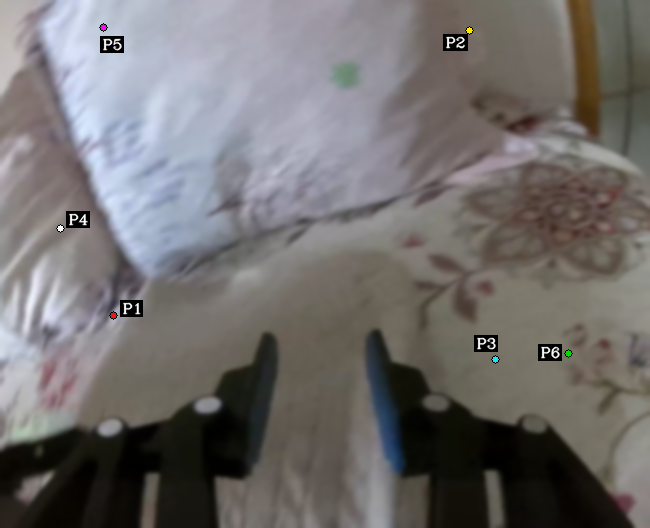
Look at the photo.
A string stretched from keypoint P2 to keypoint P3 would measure thirty centimetres.
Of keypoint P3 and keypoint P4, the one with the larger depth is keypoint P4.
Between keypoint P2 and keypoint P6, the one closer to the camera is keypoint P6.
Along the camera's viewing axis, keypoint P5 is twenty centimetres out.
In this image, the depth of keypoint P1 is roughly thirty-five centimetres.
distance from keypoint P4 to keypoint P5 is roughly twenty-four centimetres
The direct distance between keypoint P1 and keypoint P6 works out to forty-five centimetres.
